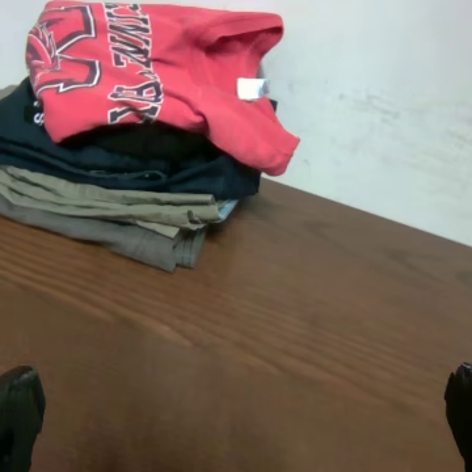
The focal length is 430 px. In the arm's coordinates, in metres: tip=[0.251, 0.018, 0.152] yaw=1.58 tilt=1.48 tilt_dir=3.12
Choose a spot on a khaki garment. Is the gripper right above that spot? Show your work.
Khaki garment: at (49, 197)
Spot straight below the gripper: below the picture
Offset right in the picture ≈ -0.140 m
Offset up in the picture ≈ 0.278 m
Picture right, in the arm's axes = (cos(yaw), sin(yaw)) = (cos(1.58), sin(1.58)) = (-0.009, 1.000)
Picture up, in the arm's axes = (-sin(yaw), cos(yaw)) = (-1.000, -0.009)
Move = offset right × picture right + offset up × picture up = -0.140 × (-0.009, 1.000) + 0.278 × (-1.000, -0.009) = (-0.277, -0.143) m
Goal = tip + move = (0.251, 0.018) + (-0.277, -0.143) = (-0.026, -0.125) m
Length of the move = √((-0.277)² + (-0.143)²) = 0.312 m
Lined up (within 0.02 m)? 0.312 ≥ 0.02, so no
